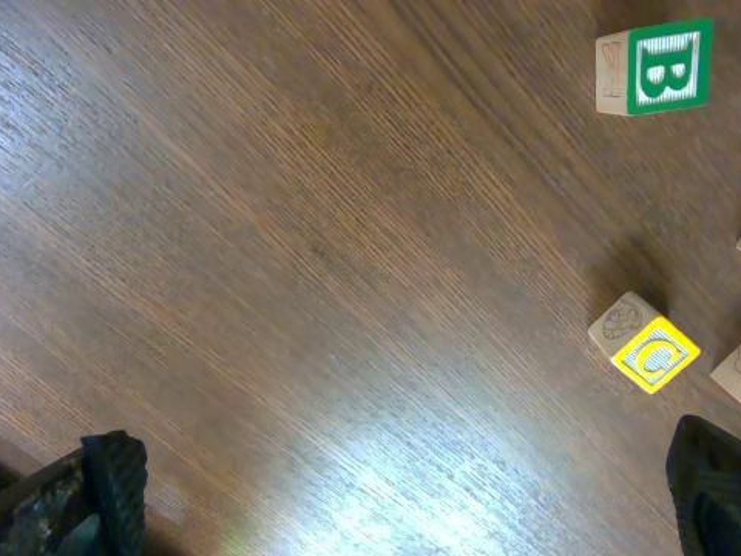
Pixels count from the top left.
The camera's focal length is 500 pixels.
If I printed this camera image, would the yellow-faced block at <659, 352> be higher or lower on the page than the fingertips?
The yellow-faced block at <659, 352> is higher in the camera image.
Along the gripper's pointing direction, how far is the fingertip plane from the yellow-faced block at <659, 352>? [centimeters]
I'd say 11.5 centimeters.
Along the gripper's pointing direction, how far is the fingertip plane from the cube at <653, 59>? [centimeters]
I'd say 12.6 centimeters.
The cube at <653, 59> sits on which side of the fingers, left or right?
Right.
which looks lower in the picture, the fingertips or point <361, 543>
Point <361, 543> is lower in the picture.
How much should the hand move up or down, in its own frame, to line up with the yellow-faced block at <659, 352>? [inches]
It's 2.2 inches down in the gripper's frame.
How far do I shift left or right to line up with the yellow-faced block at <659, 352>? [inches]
Something like 4.7 inches to the right.
